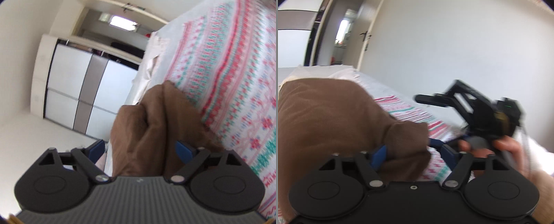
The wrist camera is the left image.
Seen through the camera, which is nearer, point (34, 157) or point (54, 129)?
point (34, 157)

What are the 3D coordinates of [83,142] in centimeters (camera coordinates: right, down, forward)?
(-111.8, 58.1, 234.9)

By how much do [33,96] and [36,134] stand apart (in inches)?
31.29

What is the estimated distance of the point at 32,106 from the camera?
81.61 inches

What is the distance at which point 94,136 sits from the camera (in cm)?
250.4

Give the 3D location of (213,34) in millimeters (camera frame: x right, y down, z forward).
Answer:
(189, -202, 244)

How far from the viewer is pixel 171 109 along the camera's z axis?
180 millimetres

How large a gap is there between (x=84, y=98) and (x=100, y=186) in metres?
2.295

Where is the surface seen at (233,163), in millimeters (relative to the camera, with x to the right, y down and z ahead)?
(67, 37, 68)

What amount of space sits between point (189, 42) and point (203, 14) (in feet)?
0.405

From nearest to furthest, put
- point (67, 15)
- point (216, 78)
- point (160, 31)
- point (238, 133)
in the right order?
1. point (238, 133)
2. point (216, 78)
3. point (160, 31)
4. point (67, 15)

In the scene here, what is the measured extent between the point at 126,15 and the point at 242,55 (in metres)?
2.256

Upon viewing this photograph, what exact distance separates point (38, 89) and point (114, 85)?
161.3 cm

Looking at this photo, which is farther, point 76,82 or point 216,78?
point 76,82

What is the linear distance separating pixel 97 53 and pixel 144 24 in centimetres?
102.7

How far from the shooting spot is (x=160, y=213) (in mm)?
37

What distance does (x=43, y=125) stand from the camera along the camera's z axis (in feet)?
6.946

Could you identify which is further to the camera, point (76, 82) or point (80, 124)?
point (80, 124)

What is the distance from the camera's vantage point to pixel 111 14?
1.862 metres

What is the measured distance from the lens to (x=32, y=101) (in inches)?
79.89

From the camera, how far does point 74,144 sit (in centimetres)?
217.8

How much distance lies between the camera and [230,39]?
0.606ft

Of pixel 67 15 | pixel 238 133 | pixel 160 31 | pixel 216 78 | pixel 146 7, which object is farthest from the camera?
pixel 67 15
